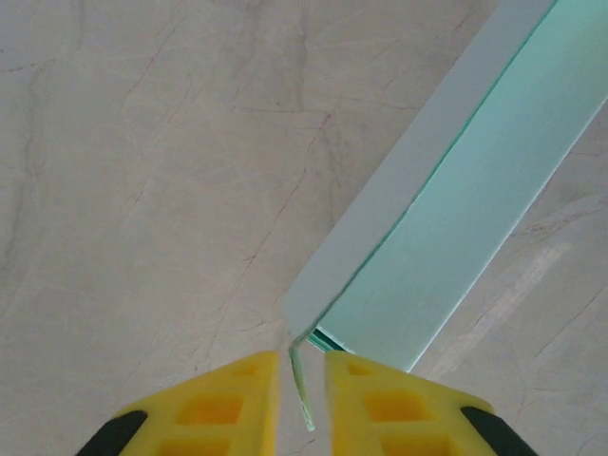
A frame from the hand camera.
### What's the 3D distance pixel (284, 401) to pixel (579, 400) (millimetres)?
About 171 mm

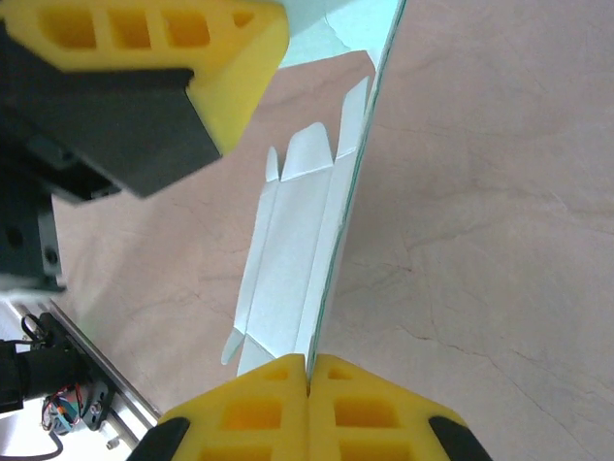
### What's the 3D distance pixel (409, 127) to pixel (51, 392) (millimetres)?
About 542 mm

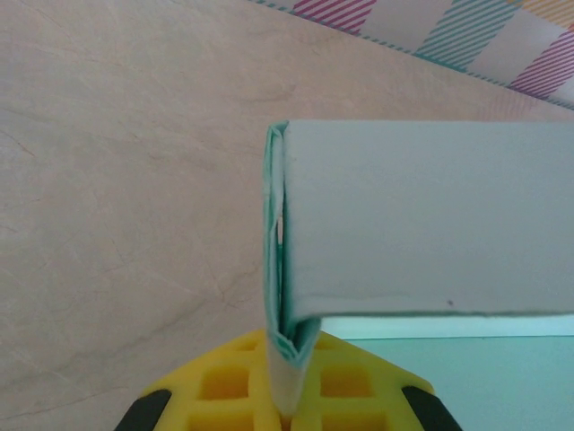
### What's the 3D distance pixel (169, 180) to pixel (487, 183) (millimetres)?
About 186 mm

